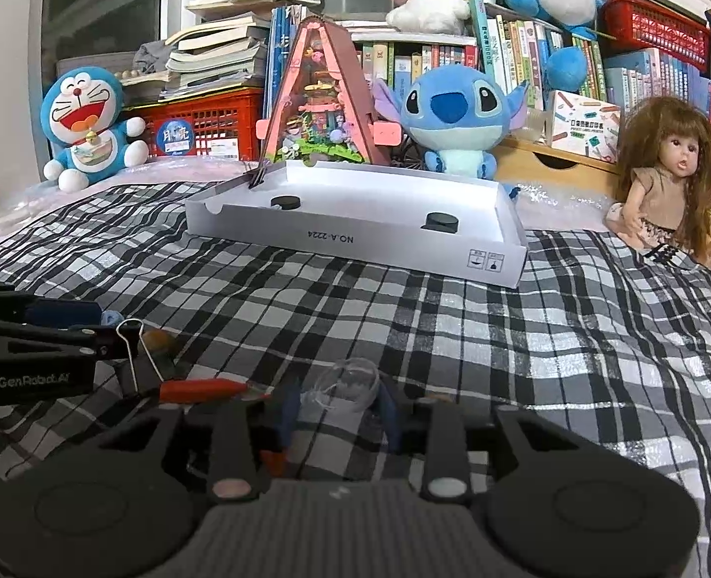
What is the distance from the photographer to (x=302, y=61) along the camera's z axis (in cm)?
43.6

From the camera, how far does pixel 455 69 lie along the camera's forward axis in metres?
0.410

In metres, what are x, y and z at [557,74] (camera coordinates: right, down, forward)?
(0.321, -0.337, 0.445)

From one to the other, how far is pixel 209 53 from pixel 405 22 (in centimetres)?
34.8

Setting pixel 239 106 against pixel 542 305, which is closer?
pixel 542 305

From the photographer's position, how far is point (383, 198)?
1.448 feet

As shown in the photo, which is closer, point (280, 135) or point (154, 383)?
point (154, 383)

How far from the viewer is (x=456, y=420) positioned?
0.267ft

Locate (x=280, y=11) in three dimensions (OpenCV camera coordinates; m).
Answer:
(-0.122, -0.474, 0.489)

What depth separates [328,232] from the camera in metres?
0.290

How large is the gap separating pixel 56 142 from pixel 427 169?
27.00 inches

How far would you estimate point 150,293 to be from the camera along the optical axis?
245mm

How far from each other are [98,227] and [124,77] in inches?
17.84

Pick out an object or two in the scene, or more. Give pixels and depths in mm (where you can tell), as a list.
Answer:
- binder clip (134, 353): 168 mm
- clear plastic cup (350, 379)

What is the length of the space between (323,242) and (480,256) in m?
0.124

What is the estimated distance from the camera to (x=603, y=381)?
6.82 inches

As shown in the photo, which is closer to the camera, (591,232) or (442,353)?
(442,353)

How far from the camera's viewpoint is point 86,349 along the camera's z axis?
13.3 centimetres
